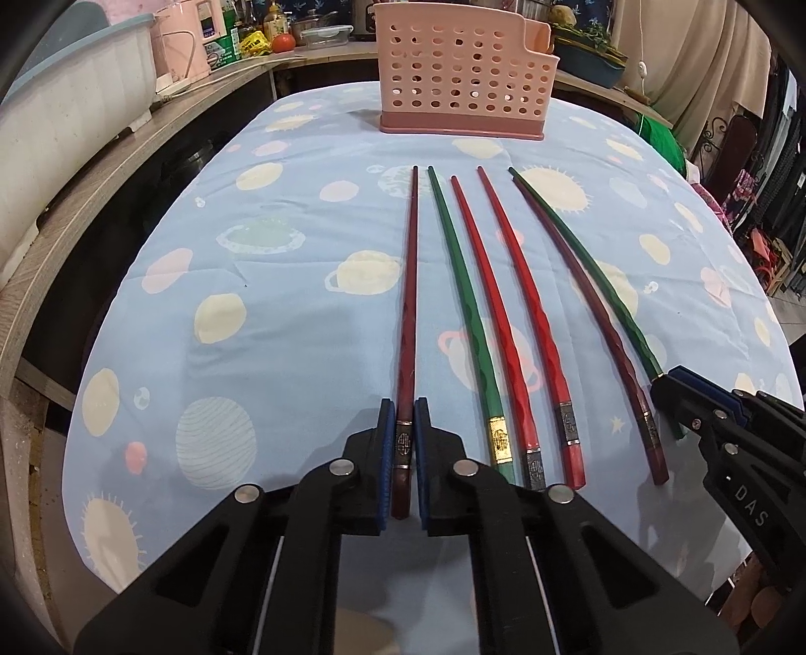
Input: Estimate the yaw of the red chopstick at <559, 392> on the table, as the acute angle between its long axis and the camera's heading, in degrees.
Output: 7 degrees
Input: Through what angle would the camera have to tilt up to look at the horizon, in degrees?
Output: 59 degrees
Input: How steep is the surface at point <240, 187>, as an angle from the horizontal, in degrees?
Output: 0 degrees
